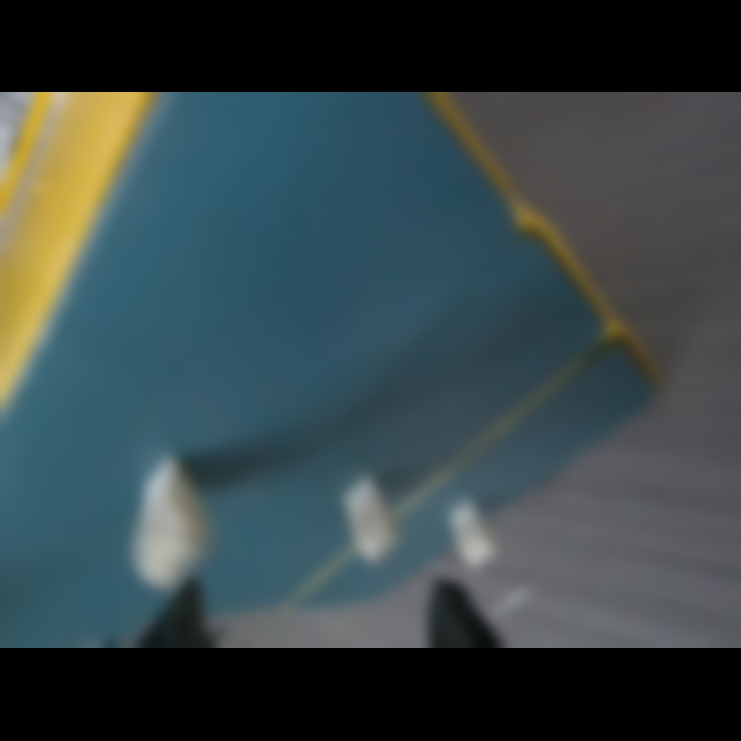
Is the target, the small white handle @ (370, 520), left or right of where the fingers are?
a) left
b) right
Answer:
b
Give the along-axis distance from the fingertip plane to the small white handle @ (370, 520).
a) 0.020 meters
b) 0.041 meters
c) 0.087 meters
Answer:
b
